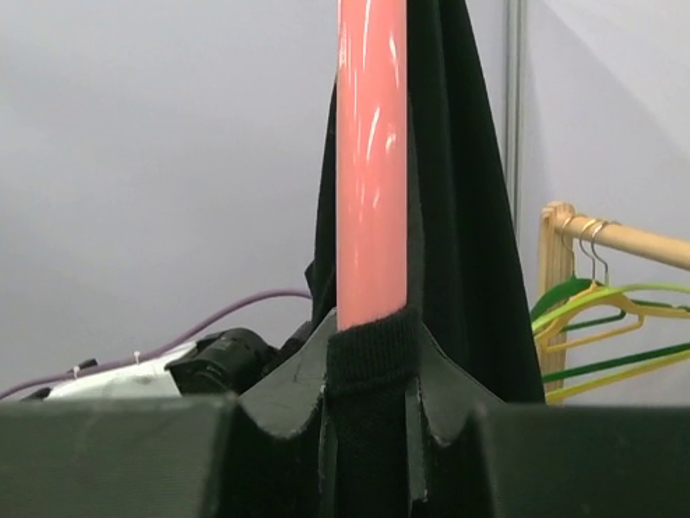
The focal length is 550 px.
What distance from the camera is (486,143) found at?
179 millimetres

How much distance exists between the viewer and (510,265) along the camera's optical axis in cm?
18.3

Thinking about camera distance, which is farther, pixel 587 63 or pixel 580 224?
pixel 587 63

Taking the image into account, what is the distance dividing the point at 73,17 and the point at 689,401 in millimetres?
1146

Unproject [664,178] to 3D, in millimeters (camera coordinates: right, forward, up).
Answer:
(502, 819, 128)

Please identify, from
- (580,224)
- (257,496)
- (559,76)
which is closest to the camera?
(257,496)

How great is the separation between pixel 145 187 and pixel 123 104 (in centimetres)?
13.8

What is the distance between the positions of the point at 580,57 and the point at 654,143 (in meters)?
0.221

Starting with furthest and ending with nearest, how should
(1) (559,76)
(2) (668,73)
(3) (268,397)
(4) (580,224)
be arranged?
(1) (559,76)
(2) (668,73)
(4) (580,224)
(3) (268,397)

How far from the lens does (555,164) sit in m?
1.031

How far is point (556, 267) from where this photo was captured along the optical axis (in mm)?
681

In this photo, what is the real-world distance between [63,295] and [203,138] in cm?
34.5

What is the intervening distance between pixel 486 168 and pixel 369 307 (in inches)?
4.19

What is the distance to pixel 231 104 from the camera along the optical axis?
0.949 metres

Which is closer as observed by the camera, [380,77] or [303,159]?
[380,77]

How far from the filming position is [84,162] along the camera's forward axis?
911 millimetres

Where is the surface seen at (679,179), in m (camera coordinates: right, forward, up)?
(0.512, 0.794, 0.122)

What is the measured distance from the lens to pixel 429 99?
6.17 inches

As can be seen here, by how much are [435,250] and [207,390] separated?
0.388 m

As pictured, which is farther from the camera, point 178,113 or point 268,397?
point 178,113

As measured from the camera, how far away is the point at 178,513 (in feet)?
0.107

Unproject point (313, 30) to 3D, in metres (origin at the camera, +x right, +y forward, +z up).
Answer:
(-0.054, 0.961, 0.402)

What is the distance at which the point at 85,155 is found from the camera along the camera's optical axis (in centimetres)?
91.0
